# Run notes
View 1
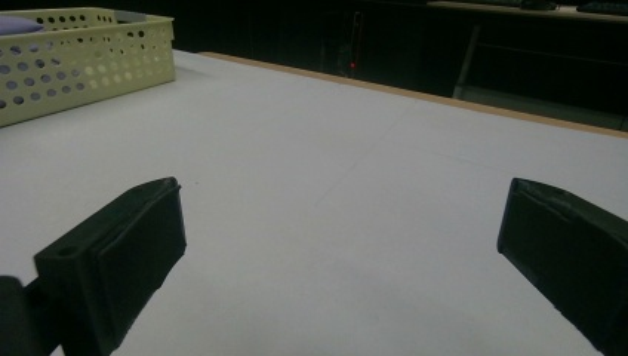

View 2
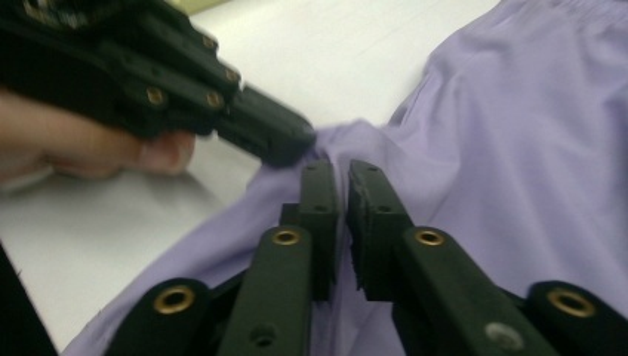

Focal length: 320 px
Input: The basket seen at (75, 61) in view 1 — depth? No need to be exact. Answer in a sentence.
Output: The depth is 357mm.
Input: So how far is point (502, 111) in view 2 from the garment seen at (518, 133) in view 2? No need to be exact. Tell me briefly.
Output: Around 19mm, point to point.
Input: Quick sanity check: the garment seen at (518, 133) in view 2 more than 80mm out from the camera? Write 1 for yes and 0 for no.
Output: 1
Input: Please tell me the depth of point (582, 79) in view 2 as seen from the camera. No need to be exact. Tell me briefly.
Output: 215mm, roughly.
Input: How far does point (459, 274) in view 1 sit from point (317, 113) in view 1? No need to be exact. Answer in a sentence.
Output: I'd say 255mm.
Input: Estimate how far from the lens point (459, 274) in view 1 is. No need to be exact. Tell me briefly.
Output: 186mm or so.
